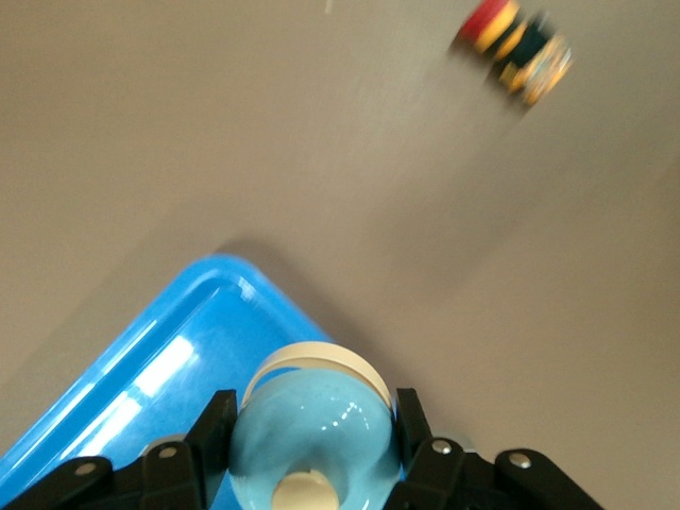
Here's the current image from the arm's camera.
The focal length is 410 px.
**Question:** From the camera, how far is the spot at column 428, row 214?
**Answer:** 31.8 centimetres

**Question:** Distance between the bell @ column 328, row 426 and the spot at column 428, row 214 please
**Answer:** 22.3 centimetres

**Question:** Given the spot at column 155, row 267 and the bell @ column 328, row 426, return the one closer to the camera.
**Answer:** the bell @ column 328, row 426

**Question:** Estimate the camera's range to the spot at column 184, row 303.
**Answer:** 28.8 centimetres

**Question:** Quick one: depth of the spot at column 129, row 283?
**Answer:** 31.3 centimetres

**Question:** What's the range from the camera to the spot at column 372, row 158?
**Answer:** 31.4 centimetres

**Question:** If you measured straight from the spot at column 129, row 283 to the spot at column 184, row 303 with a ruler, what would you get?
**Answer:** 5.9 centimetres

